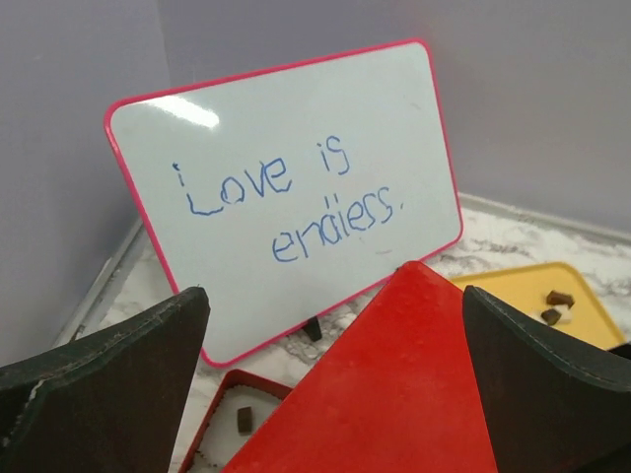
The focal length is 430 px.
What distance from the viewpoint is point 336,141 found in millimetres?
528

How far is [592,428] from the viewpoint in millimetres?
67

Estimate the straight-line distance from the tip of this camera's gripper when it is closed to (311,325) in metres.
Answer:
0.393

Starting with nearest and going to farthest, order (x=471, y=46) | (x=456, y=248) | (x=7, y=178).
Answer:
(x=7, y=178), (x=471, y=46), (x=456, y=248)

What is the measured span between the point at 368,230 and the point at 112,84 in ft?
1.220

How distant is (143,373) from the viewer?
0.345 ft

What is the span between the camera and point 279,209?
50.4 centimetres

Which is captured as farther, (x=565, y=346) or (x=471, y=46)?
(x=471, y=46)

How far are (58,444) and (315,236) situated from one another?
45.6 centimetres

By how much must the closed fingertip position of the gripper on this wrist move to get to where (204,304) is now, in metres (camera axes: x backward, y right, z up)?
(-0.001, -0.044, -0.003)

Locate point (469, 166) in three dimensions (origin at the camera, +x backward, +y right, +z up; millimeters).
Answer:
(-718, 267, 122)

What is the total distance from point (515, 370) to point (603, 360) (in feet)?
0.077

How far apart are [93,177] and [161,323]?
0.515 metres

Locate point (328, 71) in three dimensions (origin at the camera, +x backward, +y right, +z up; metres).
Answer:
(-0.511, 0.017, 0.197)

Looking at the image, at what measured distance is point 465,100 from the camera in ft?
2.058

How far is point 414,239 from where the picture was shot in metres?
0.604

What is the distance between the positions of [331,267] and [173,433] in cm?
42.7

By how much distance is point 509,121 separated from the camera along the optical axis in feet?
2.095

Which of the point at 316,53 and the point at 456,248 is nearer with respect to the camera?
the point at 316,53

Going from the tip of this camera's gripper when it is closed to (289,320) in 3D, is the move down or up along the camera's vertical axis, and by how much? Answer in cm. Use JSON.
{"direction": "down", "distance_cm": 8.2}

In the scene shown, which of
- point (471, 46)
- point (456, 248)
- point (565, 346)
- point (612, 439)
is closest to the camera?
point (612, 439)

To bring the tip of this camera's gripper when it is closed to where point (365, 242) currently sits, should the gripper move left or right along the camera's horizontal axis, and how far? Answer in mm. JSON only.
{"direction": "right", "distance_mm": 60}

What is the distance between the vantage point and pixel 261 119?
1.582 feet

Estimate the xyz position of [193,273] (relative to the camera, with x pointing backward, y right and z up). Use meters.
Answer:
(-0.468, -0.129, -0.040)

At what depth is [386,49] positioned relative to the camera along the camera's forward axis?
0.544m

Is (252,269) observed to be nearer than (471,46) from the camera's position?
Yes

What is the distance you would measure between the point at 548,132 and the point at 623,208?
23.1 cm
